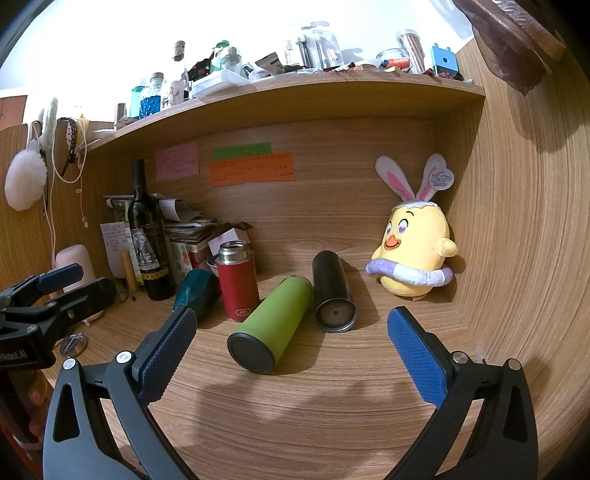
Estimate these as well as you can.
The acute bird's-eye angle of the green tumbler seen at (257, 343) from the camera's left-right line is 63 deg.
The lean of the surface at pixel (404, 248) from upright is 29 deg.
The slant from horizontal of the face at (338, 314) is 90 deg.
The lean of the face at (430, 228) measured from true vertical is 35 deg.
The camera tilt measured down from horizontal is 17 deg.
